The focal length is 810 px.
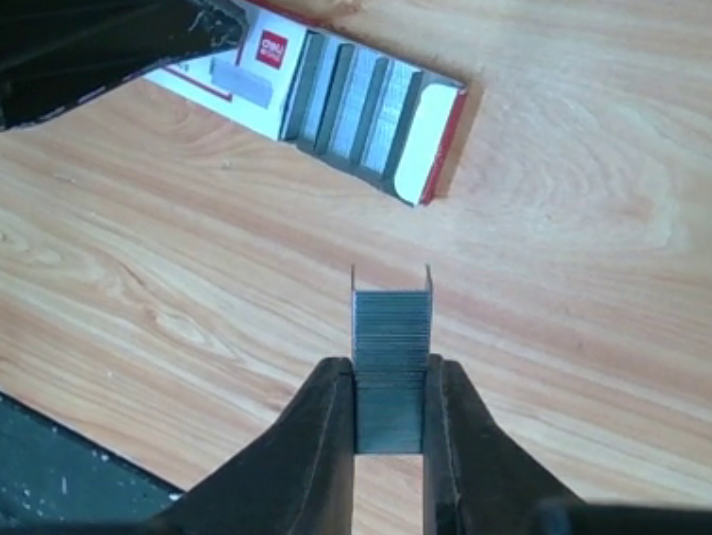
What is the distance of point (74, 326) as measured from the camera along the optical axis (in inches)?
14.08

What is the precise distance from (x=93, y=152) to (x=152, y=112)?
0.121 ft

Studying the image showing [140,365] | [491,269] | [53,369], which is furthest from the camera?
[53,369]

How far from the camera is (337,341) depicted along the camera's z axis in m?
0.29

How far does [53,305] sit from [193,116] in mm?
122

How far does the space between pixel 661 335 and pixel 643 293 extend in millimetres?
13

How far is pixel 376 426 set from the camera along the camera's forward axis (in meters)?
0.14

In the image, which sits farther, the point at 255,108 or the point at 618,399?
the point at 255,108

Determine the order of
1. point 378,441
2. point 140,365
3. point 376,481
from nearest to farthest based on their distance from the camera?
point 378,441 < point 376,481 < point 140,365

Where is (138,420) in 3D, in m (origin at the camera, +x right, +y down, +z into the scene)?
(-0.093, 0.066, 0.352)

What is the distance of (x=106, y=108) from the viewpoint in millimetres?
317

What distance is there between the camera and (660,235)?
0.22 m

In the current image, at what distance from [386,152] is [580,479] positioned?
0.12 metres

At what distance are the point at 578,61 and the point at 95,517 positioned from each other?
0.30 meters

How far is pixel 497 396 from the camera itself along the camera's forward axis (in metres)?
0.26

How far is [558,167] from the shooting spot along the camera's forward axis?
0.23 metres

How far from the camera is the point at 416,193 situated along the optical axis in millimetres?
248

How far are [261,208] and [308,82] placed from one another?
5.4 cm

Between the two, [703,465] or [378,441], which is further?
[703,465]

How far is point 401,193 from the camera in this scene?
0.25 meters

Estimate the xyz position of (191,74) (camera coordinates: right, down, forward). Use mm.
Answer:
(-55, -65, 276)

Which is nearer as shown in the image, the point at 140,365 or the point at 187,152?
the point at 187,152

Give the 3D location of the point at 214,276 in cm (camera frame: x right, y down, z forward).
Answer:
(-5.3, 0.4, 31.0)
